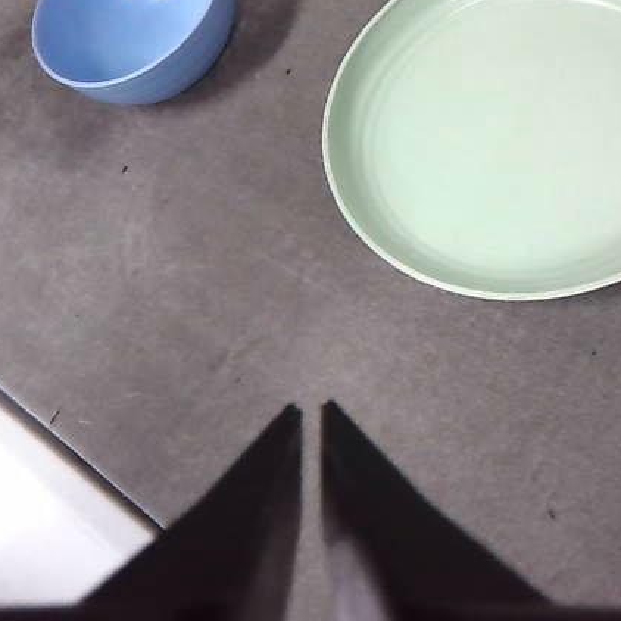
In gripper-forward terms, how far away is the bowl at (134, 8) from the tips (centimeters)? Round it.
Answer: About 40 centimeters, forward only.
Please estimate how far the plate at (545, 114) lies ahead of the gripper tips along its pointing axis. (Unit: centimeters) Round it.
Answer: Still 24 centimeters.
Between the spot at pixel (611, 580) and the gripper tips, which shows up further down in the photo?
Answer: In the photo, the spot at pixel (611, 580) appears further down.
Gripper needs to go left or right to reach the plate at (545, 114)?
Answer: Looks like right.
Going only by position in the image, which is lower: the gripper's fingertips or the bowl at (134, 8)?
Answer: The gripper's fingertips are lower in the image.
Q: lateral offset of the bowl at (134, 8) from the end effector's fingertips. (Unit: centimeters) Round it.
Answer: It's 12 centimeters left.
